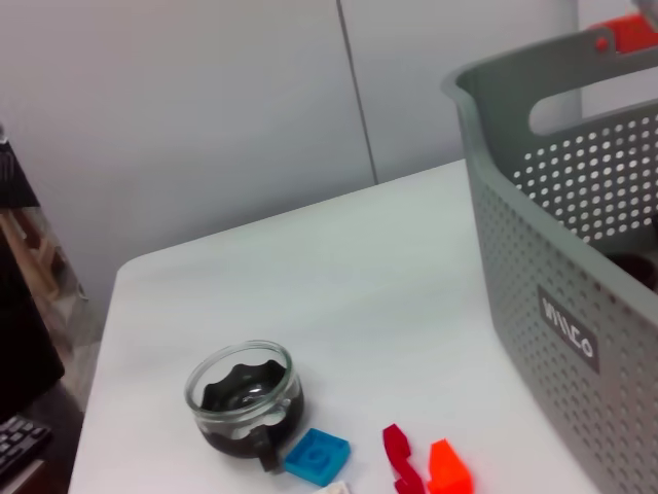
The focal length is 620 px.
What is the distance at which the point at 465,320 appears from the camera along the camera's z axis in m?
0.490

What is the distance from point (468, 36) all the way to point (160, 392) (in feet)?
1.803

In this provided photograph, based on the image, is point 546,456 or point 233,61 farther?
point 233,61

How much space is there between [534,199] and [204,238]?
0.418m

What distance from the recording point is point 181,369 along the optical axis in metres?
0.520

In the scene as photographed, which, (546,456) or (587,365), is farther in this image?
(546,456)

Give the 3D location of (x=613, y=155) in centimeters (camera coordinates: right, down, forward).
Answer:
(20.8, -7.1, 47.1)

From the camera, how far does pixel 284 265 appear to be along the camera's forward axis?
643 millimetres

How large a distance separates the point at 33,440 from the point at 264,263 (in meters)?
0.359

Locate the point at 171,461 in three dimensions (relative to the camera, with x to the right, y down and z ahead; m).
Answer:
(-0.112, 0.143, 0.428)

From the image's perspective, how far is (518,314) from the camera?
377mm

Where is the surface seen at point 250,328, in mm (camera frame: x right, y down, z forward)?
(-75, 68, 550)

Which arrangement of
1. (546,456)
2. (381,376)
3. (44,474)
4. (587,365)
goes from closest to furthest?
(587,365) → (546,456) → (381,376) → (44,474)

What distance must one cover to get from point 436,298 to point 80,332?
156.4 centimetres

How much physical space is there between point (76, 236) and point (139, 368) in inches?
13.22

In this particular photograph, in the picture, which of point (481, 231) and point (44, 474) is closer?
point (481, 231)

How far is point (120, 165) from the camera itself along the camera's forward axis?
0.771 metres

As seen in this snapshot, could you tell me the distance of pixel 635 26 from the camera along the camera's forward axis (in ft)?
1.410

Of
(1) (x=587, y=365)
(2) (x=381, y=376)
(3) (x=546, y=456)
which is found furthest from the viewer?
(2) (x=381, y=376)

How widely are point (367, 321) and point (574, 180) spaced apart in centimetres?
19.5

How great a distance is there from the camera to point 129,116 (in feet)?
2.451

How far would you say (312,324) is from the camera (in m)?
0.533

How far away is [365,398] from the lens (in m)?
0.436
